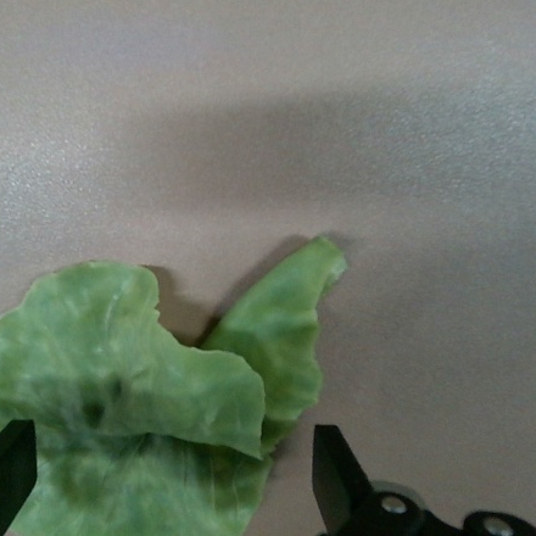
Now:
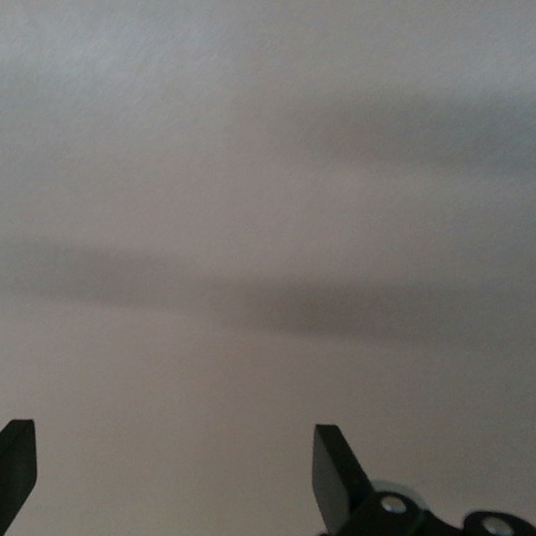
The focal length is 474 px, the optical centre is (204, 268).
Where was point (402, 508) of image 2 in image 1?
on the gripper
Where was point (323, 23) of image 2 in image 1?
[358, 258]
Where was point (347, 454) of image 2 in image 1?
on the gripper
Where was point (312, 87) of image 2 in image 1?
[358, 343]
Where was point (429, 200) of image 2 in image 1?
out of view
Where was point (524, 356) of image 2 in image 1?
out of view
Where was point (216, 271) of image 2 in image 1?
out of view
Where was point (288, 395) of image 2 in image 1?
out of view
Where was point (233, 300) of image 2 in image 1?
out of view
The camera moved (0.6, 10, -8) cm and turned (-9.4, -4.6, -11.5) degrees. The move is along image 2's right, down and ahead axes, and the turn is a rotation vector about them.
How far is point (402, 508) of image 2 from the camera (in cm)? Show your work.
Match in image 1: it moves with the camera, so can't triangulate
Depth by eye ≈ 10.3 cm
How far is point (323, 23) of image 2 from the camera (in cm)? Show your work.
Match in image 1: (358, 258)
Lens distortion: small
With the camera's turn undone = (358, 258) rotated by (9.4, 4.6, 11.5) degrees = (410, 215)
Parallax in y = 215 − 23 = 192 px
Pixels from centre = 215 − 268 = -53 px
Depth = (focal length × move down − pixels from centre × move ahead) / parallax = (474 × 10 − (-53) × (-8)) / 192 = (4740 − 424) / 192 = 4316 / 192 = 22.5 cm
